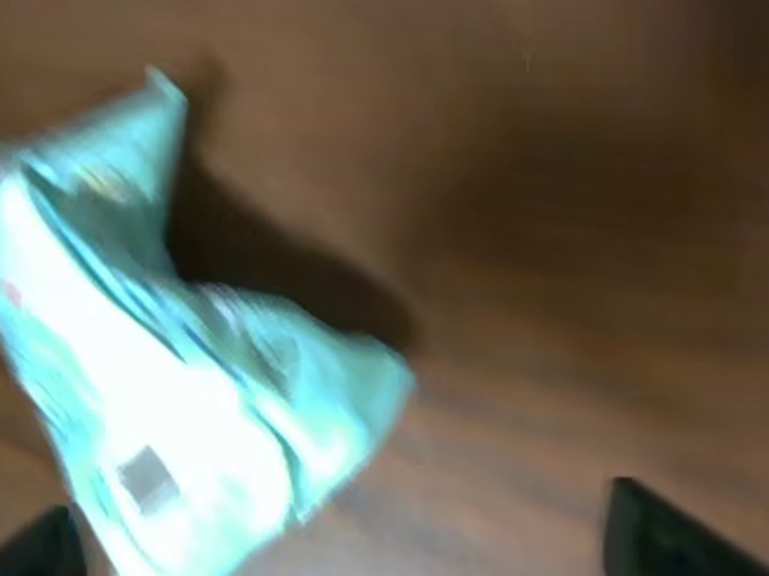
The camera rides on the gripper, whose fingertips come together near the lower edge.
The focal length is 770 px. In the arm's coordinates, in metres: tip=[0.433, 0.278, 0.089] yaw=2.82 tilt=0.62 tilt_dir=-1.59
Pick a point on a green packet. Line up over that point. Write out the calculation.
Green packet: pixel (219, 407)
Spot straight below the gripper: (408, 485)
Offset right in the image ≈ -0.033 m
Offset up in the image ≈ 0.019 m
Image right, in the arm's axes = (cos(yaw), sin(yaw)) = (cos(2.82), sin(2.82)) = (-0.949, 0.316)
Image up, in the arm's axes = (-sin(yaw), cos(yaw)) = (-0.316, -0.949)
Move = offset right × image right + offset up × image up = -0.033 × (-0.949, 0.316) + 0.019 × (-0.316, -0.949) = (0.025, -0.028) m
Goal = tip + move = (0.433, 0.278) + (0.025, -0.028) = (0.458, 0.250) m
Distance to move = √(0.025² + (-0.028)²) = 0.038 m
Lined up before moving (within 0.02 m)? 0.038 ≥ 0.02, so no
